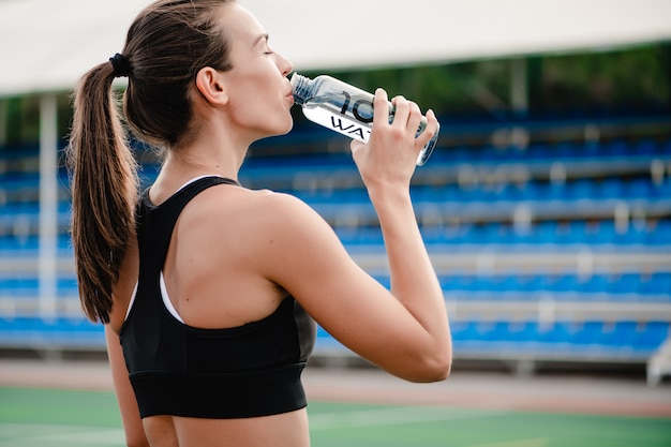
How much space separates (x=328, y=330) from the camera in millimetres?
1552

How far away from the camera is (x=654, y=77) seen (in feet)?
72.7

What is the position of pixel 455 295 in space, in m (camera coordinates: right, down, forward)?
(1.40, 0.84, 11.63)

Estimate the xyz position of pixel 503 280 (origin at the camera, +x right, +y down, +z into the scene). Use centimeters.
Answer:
(195, 66, 1159)

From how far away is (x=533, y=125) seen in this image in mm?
13320

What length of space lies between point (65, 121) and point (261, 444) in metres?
21.0

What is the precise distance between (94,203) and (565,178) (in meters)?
12.3

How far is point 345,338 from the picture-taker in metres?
1.56

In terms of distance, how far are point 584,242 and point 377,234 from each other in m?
2.87

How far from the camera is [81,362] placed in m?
12.8

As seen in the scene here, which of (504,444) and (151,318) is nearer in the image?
(151,318)

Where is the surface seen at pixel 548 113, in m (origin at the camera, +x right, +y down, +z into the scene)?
(2.95, -1.53, 13.78)

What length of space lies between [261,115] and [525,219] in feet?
34.9

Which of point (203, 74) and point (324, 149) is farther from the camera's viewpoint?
point (324, 149)

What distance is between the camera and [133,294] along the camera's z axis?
5.58 ft

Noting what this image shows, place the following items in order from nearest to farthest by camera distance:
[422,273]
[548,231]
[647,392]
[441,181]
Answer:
[422,273], [647,392], [548,231], [441,181]

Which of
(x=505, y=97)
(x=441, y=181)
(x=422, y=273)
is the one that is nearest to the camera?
(x=422, y=273)

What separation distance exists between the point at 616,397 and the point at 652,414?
3.33 feet

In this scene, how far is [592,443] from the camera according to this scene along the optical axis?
6.96 meters

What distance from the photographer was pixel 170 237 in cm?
164

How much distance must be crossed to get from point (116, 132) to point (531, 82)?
16.6 m

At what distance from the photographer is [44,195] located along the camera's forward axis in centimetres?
1328
